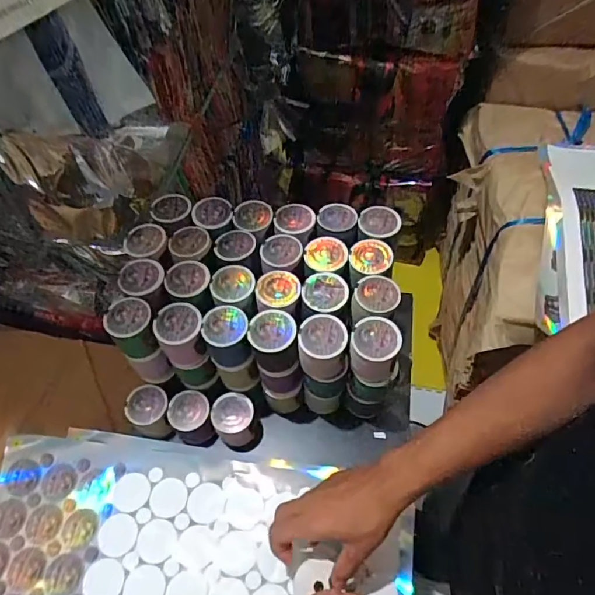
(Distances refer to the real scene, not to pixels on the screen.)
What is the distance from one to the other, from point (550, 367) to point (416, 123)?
0.996 metres

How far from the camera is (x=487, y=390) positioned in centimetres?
44.0

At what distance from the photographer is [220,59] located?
0.943 metres

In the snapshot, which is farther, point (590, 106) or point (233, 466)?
point (590, 106)

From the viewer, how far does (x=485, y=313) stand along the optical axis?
2.596 ft

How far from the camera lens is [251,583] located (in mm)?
569

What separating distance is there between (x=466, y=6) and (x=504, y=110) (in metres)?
0.295

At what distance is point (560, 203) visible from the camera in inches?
32.18

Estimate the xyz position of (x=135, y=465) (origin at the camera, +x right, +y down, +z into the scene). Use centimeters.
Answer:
(-22.5, 23.2, 64.8)

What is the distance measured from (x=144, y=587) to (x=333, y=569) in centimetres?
23.9

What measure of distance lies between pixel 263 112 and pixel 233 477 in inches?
34.74

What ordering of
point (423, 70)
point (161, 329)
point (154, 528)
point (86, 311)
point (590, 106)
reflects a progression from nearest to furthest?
point (161, 329)
point (154, 528)
point (86, 311)
point (423, 70)
point (590, 106)

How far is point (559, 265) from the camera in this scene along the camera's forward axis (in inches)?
29.88

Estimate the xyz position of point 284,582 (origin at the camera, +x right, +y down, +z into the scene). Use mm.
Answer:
(-16, 346, 569)

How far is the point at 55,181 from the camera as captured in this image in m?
0.619

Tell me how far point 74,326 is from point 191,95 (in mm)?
493

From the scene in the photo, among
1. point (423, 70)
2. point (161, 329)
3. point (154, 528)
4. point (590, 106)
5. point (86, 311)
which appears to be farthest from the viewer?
point (590, 106)

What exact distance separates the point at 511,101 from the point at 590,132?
0.212 metres

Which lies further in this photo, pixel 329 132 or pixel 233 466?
pixel 329 132

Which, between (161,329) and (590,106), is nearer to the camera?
(161,329)

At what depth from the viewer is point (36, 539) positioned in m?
0.609

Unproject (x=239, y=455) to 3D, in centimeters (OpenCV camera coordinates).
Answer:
(-8.1, 22.0, 65.0)

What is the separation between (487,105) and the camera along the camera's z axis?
4.006 feet
